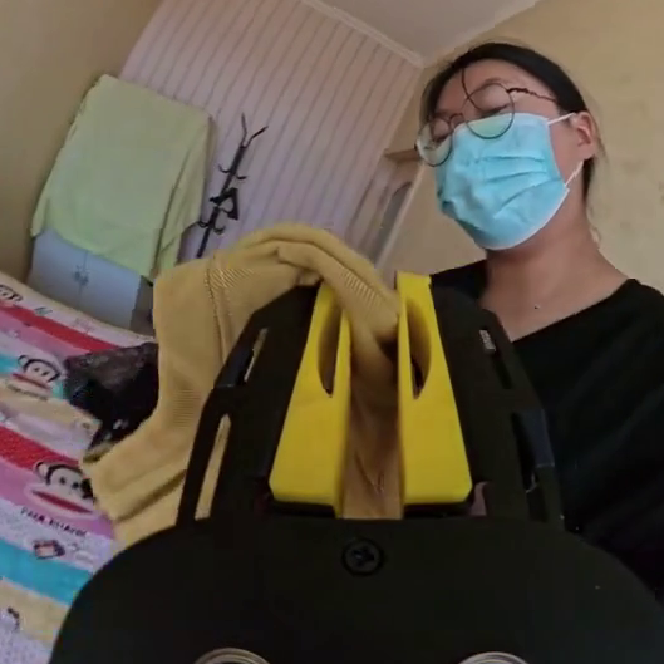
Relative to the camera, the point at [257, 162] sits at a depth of 2.47 metres.
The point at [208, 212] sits 2.49 metres from the camera.
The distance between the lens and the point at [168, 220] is 2.29 metres.
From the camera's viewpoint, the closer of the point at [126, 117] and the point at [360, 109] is the point at [126, 117].
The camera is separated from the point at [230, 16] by 2.04 metres.
